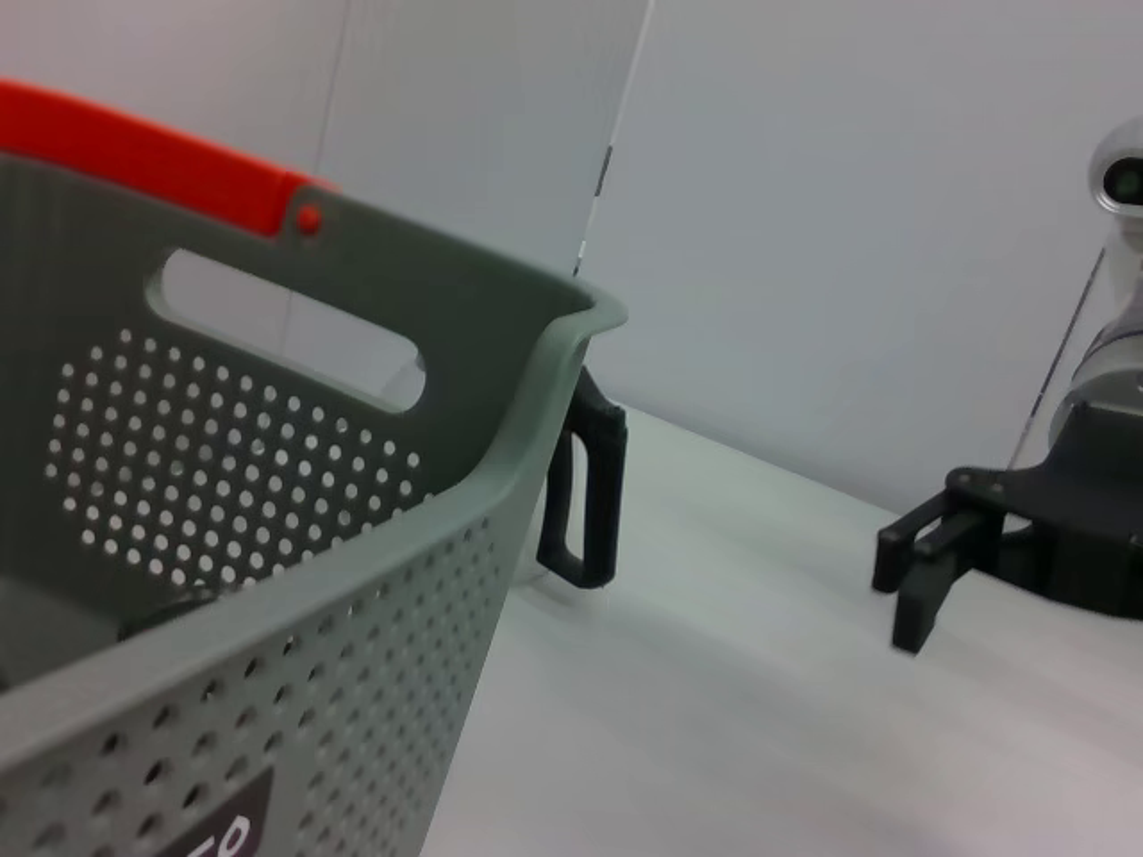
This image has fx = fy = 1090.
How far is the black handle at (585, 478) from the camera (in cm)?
54.8
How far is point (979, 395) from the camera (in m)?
0.849
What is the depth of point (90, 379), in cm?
39.5
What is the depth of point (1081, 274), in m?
0.807
